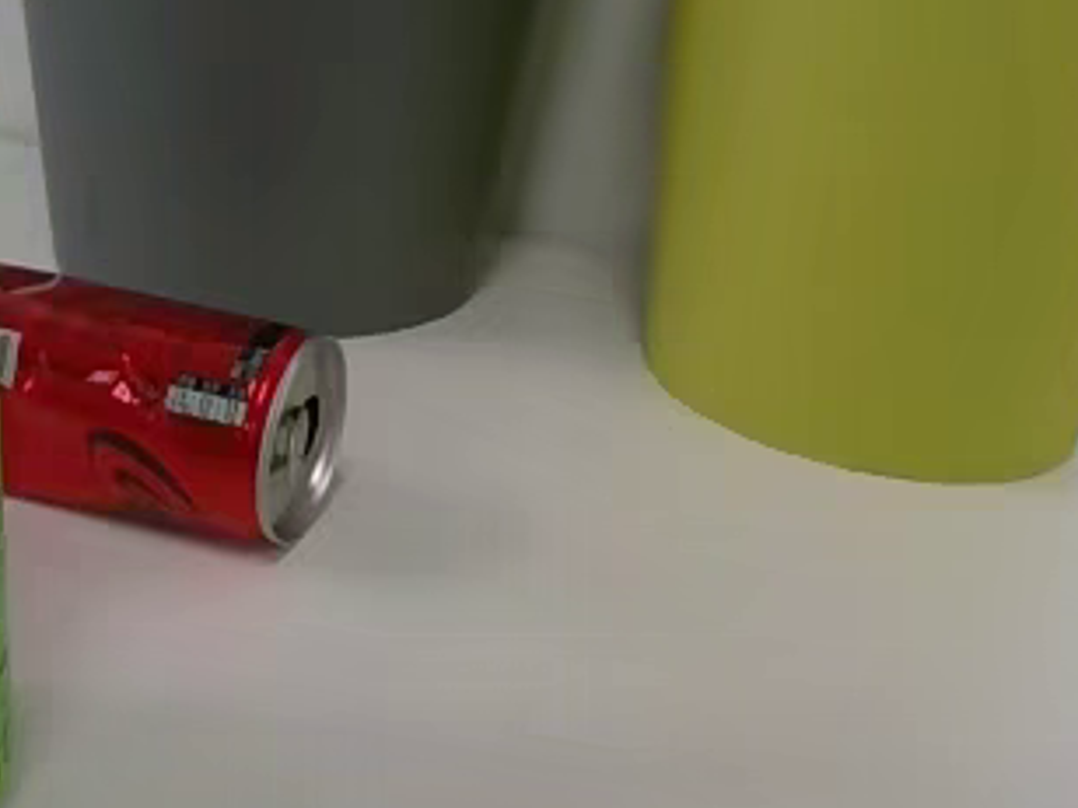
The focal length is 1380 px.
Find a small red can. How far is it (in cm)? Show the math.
Position in the image: (85, 397)
Edges: (134, 516), (178, 307)
Span in pixels = sqrt((178 - 134)^2 + (516 - 307)^2) = 214 px
Actual span ≈ 5.1 cm
Depth = focal length * actual span / span in pixels = 1380 * 5.1 / 214 = 32.9 cm
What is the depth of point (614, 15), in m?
0.55
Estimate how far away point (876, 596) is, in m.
0.36
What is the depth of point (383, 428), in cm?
41.1
